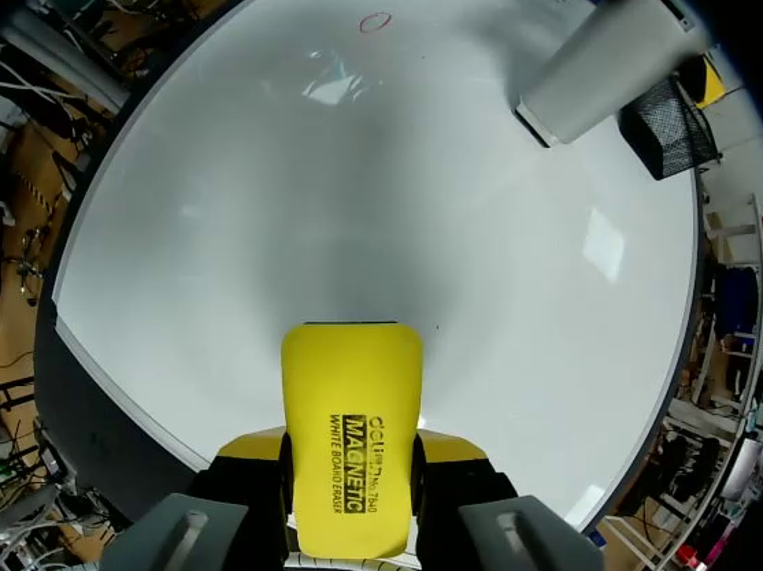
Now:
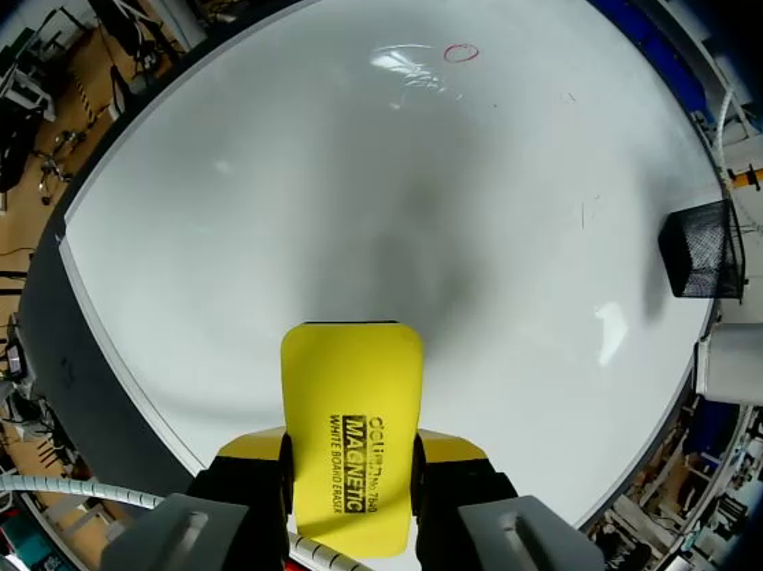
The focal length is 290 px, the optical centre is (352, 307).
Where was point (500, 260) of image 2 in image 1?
[473, 210]
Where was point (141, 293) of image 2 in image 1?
[146, 352]
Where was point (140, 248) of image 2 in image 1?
[131, 310]
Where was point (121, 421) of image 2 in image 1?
[164, 481]
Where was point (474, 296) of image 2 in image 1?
[459, 252]
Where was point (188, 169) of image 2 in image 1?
[153, 222]
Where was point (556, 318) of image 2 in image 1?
[546, 247]
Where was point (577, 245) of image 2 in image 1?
[542, 173]
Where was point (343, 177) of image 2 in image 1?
[298, 181]
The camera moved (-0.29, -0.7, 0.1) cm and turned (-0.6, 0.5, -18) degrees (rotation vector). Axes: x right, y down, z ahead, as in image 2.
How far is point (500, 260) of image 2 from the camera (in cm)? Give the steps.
In image 1: (473, 210)
Lens distortion: too large to triangulate
Estimated depth ~ 16.0 cm
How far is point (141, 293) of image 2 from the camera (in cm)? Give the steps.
In image 1: (146, 352)
Lens distortion: too large to triangulate
Estimated depth ~ 16.6 cm
